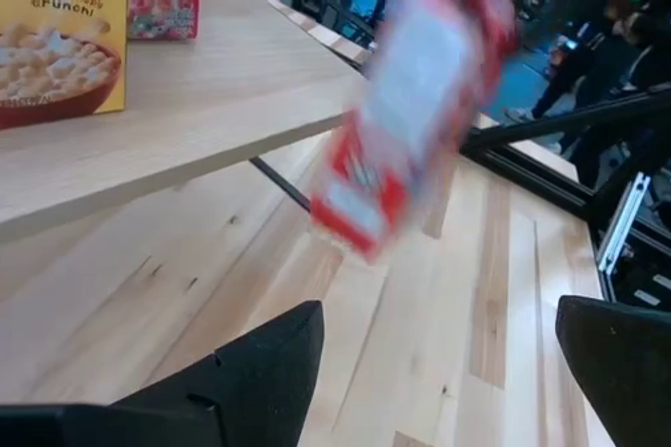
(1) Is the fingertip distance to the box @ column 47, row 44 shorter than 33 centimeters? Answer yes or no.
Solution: yes
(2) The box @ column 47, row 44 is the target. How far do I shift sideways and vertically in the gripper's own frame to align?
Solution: left: 14.1 centimeters, then up: 7.1 centimeters
